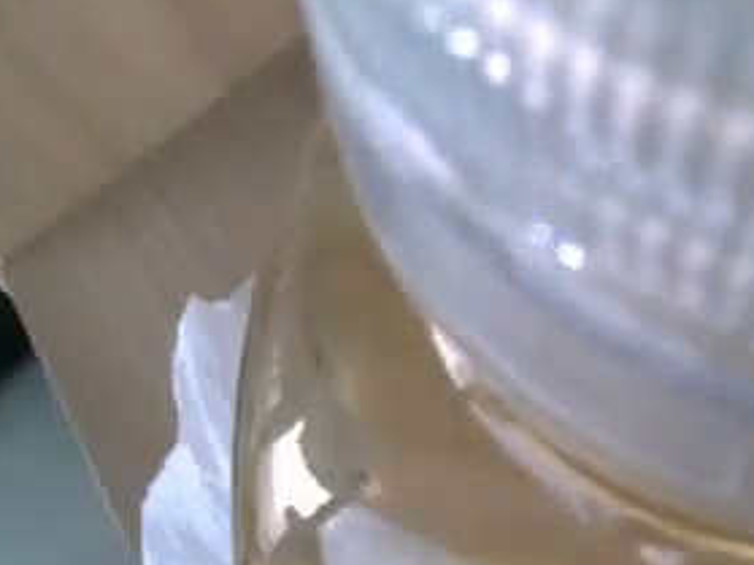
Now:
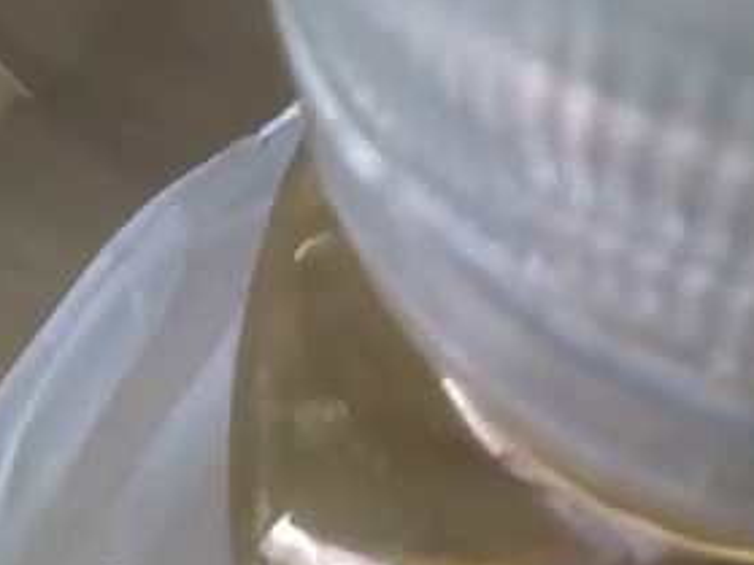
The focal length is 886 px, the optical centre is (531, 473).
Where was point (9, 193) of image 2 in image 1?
[305, 108]
